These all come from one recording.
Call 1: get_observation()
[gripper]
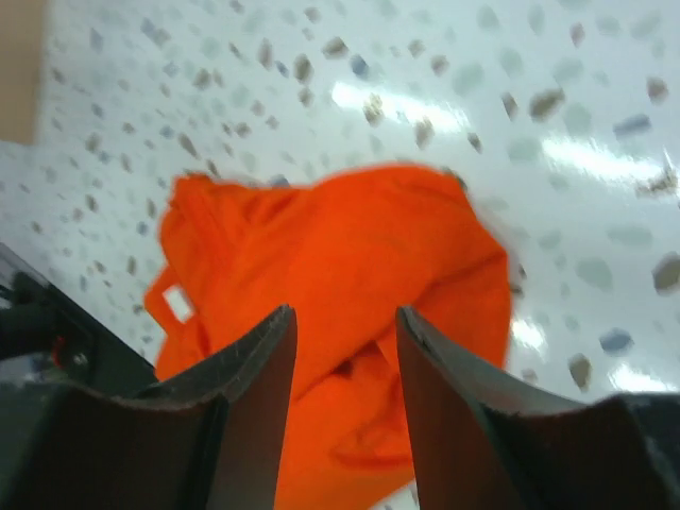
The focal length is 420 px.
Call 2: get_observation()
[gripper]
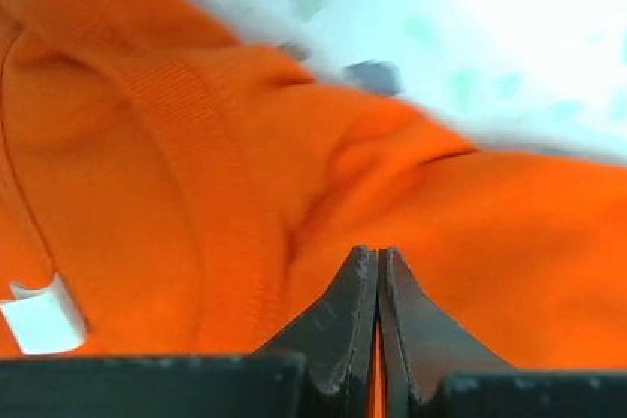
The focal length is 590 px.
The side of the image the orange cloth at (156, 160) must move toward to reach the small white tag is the left.
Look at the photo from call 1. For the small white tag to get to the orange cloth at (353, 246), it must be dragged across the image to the right.
